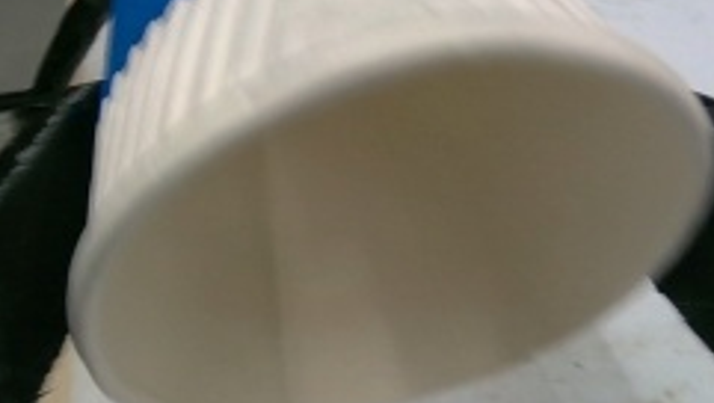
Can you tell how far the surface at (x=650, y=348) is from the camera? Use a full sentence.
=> Measured from the camera, the surface at (x=650, y=348) is 0.250 metres away.
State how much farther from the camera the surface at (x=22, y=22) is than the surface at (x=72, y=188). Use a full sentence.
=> The distance from the camera to the surface at (x=22, y=22) exceeds that to the surface at (x=72, y=188) by 1.658 metres.
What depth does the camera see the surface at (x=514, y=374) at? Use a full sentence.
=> Measured from the camera, the surface at (x=514, y=374) is 0.242 metres away.
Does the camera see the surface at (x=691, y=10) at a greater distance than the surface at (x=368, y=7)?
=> yes
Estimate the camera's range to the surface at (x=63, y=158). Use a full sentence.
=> Relative to the camera, the surface at (x=63, y=158) sits at a depth of 0.084 metres.
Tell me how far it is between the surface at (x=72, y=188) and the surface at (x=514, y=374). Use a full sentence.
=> Measured in 3D, the distance from the surface at (x=72, y=188) to the surface at (x=514, y=374) is 0.194 metres.
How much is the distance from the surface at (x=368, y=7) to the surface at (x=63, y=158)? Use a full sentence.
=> The direct distance between the surface at (x=368, y=7) and the surface at (x=63, y=158) works out to 0.049 metres.
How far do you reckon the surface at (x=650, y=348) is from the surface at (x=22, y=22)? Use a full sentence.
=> The segment joining the surface at (x=650, y=348) and the surface at (x=22, y=22) has a length of 1.921 metres.
